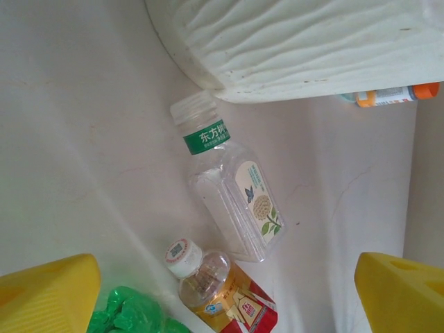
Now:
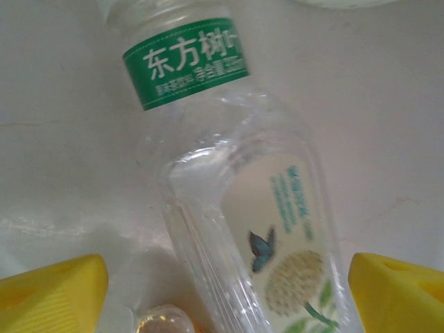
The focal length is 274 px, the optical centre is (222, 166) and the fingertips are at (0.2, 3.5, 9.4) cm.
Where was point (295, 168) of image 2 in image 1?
[254, 165]
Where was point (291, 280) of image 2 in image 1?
[260, 206]
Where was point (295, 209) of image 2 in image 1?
[257, 179]
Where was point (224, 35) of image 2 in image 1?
[223, 125]
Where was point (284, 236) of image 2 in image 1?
[255, 189]
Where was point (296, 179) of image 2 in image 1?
[255, 169]
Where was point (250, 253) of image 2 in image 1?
[246, 195]
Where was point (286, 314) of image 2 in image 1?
[262, 220]
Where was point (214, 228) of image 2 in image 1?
[233, 188]
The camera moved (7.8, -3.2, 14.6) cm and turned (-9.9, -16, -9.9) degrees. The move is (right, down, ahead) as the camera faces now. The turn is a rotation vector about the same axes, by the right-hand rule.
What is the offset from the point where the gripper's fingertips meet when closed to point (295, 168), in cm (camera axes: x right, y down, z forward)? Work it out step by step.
Same point in image 1: (254, 165)
Lens distortion: too large to triangulate
Depth by eye ≈ 8.6 cm
Right of the camera = (x - centre x) × depth / focal length = (295 - 222) × 8.6 / 274 = 2.3 cm
Down from the camera = (y - centre y) × depth / focal length = (168 - 166) × 8.6 / 274 = 0.1 cm
From the fingertips = (right, down, depth) - fingertips = (2.3, 0.1, 8.6) - (0.2, 3.5, 9.4) = (2.1, -3.4, -0.8) cm
Between the fingers? no
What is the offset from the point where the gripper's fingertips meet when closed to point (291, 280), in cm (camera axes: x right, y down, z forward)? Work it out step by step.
Same point in image 1: (260, 206)
Lens distortion: small
With the camera's turn undone = (260, 206) rotated by (9.9, 16, 9.9) degrees = (338, 173)
Shift in y = 173 - 280 = -107 px
Pixels from centre = 173 - 166 = 7 px
Depth = (focal length × move down - pixels from centre × move ahead) / shift = (274 × (-3.2) - 7 × 14.6) / (-107) = (-876.8 - 102.2) / (-107) = -979 / (-107) = 9.1 cm
Right of the camera = (x - centre x) × depth / focal length = (291 - 222) × 9.1 / 274 = 2.3 cm
Down from the camera = (y - centre y) × depth / focal length = (280 - 166) × 9.1 / 274 = 3.8 cm
From the fingertips = (right, down, depth) - fingertips = (2.3, 3.8, 9.1) - (0.2, 3.5, 9.4) = (2.1, 0.3, -0.3) cm
Between the fingers? maybe
